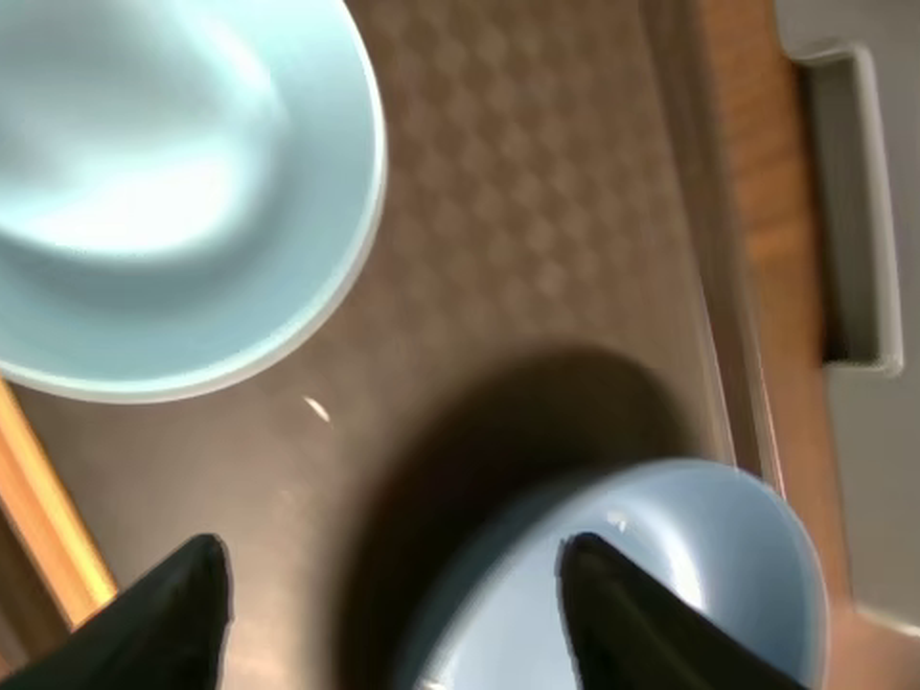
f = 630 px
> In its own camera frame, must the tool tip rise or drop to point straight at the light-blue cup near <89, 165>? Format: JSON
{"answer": "up"}
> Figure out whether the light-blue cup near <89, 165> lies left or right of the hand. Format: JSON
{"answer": "left"}
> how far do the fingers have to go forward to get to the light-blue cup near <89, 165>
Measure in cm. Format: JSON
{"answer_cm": 11}
